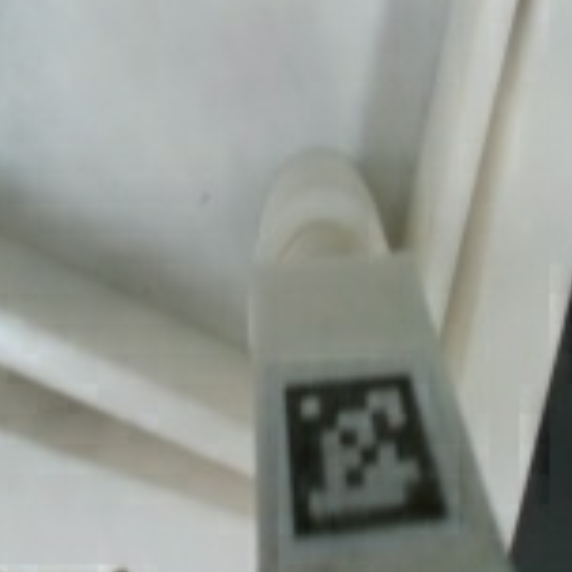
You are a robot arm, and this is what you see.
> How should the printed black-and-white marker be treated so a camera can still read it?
Keep it clean, flat and uncovered.
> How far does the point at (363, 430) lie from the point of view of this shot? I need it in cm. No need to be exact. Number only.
8
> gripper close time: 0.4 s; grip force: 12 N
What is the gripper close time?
0.4 s
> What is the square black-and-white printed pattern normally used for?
Letting a camera identify or track something.
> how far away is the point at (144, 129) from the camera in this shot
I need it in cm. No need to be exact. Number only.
15
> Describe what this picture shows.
A blurry close-up shows a pale bar with a square black-and-white marker on it and a rounded end piece, in front of pale surfaces and off-white bars, with a dark area at the right edge.
